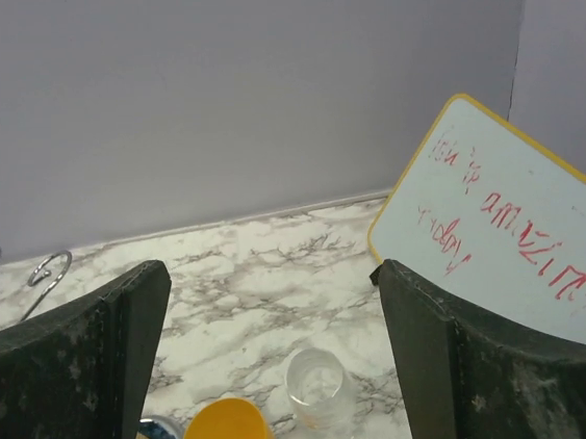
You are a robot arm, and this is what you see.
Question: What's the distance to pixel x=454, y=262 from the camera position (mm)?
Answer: Its depth is about 531 mm.

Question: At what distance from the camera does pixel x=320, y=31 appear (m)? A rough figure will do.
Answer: I'd say 0.60 m.

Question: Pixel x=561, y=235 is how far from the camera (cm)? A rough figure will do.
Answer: 41 cm, roughly.

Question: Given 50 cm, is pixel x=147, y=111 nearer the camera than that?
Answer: no

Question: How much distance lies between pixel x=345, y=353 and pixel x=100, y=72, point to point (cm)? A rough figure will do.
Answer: Approximately 57 cm.

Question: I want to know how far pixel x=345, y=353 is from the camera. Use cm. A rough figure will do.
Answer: 60 cm from the camera.

